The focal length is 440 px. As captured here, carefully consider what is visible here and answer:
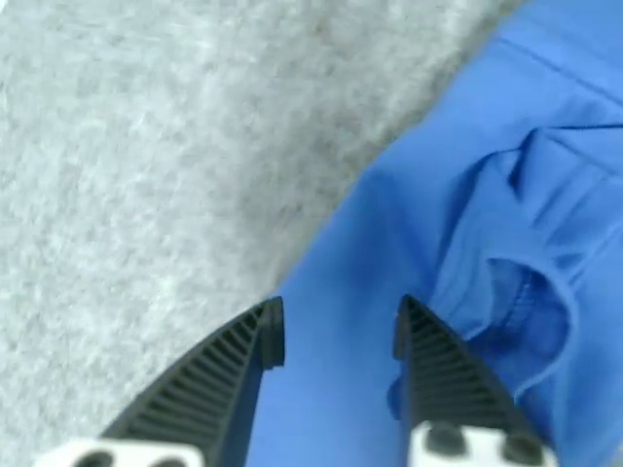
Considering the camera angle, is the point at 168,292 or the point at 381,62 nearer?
the point at 381,62

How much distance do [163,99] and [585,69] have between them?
15.9cm

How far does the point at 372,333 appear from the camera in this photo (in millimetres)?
150

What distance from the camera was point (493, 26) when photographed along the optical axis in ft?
0.51

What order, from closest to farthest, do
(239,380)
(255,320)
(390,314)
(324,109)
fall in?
(239,380) < (255,320) < (390,314) < (324,109)

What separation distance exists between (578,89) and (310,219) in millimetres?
98

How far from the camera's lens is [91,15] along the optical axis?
20.5cm

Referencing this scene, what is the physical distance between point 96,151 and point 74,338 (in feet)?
0.28

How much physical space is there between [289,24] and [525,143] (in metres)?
0.10

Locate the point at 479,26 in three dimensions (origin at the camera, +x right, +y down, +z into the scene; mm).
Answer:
(60, -74, 157)

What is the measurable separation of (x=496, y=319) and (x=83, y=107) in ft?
0.64

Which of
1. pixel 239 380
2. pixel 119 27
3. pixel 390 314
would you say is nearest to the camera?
pixel 239 380

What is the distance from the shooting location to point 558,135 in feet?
0.42

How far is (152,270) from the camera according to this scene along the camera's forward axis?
0.19m

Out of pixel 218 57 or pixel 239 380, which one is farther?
pixel 218 57

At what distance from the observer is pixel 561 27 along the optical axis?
13.3cm

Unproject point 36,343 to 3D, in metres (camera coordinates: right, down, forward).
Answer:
(-0.129, 0.052, 0.207)

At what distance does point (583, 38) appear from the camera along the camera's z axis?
0.13 meters

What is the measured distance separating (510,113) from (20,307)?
0.22m

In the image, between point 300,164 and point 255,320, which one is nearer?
point 255,320

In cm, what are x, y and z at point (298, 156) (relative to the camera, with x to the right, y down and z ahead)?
(-0.5, -3.1, 17.5)

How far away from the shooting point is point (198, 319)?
7.27 inches

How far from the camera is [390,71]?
0.17 metres
